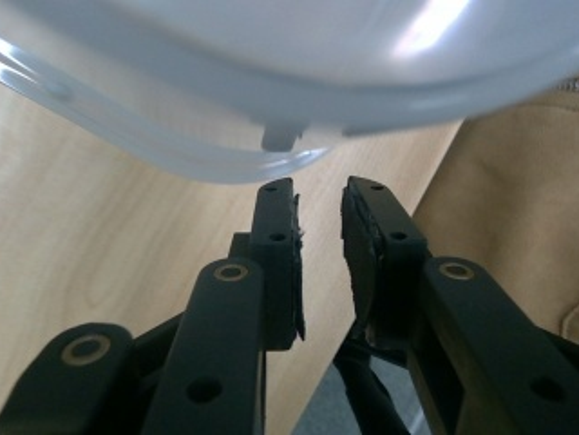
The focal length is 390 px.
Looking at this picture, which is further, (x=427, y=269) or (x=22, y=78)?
(x=22, y=78)

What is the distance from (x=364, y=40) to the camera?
0.666ft

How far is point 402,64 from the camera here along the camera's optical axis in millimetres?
209

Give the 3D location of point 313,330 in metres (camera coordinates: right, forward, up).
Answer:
(0.014, 0.220, -0.063)

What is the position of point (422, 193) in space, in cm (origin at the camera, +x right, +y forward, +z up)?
(7.7, 22.6, 1.4)

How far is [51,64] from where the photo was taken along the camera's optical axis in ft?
0.565

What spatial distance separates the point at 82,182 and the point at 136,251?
0.132 ft

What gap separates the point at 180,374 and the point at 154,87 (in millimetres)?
161

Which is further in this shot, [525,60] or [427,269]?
[525,60]

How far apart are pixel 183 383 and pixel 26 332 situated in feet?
0.576

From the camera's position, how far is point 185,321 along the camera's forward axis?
0.063 meters

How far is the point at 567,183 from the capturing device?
19.3cm

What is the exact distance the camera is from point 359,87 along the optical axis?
20.7 centimetres

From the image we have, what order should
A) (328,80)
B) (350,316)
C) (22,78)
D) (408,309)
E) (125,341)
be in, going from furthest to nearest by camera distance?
(350,316)
(328,80)
(22,78)
(408,309)
(125,341)

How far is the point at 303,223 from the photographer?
210mm

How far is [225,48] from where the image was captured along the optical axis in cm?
18.8

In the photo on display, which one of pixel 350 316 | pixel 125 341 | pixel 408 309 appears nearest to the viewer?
pixel 125 341

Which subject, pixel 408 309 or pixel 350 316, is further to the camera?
pixel 350 316

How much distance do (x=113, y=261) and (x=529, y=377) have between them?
181 mm

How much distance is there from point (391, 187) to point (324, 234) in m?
0.047

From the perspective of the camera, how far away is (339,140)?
8.23 inches

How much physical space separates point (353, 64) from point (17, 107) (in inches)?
6.27

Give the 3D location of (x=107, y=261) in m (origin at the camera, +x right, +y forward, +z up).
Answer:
(-0.087, 0.189, -0.021)
